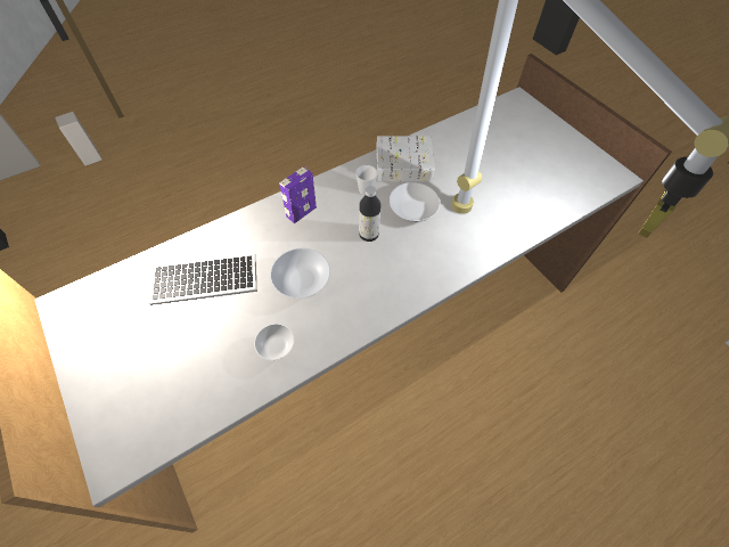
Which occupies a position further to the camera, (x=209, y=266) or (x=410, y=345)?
(x=410, y=345)

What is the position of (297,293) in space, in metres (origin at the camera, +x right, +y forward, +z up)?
(-0.194, 1.294, -0.058)

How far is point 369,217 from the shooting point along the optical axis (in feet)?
4.28

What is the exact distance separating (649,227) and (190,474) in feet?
5.75

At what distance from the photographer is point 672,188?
87.7 cm

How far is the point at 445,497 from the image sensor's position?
1.71 meters

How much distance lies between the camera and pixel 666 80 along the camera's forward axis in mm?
801

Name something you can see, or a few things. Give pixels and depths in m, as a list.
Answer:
- bottle (369, 215): 1.301 m
- bowl (300, 272): 1.335 m

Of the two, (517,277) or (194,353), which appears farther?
(517,277)

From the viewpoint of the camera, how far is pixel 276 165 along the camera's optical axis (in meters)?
2.66

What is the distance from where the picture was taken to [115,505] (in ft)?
3.63

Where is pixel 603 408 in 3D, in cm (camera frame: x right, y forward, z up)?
(102.1, 190.6, -57.8)

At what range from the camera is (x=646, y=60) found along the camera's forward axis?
2.654 feet

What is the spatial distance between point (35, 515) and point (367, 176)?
1.75 metres

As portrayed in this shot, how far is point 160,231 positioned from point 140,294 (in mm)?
1208

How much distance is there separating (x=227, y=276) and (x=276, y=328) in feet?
0.77

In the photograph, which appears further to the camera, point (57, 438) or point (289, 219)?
point (289, 219)

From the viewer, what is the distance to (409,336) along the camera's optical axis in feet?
6.80
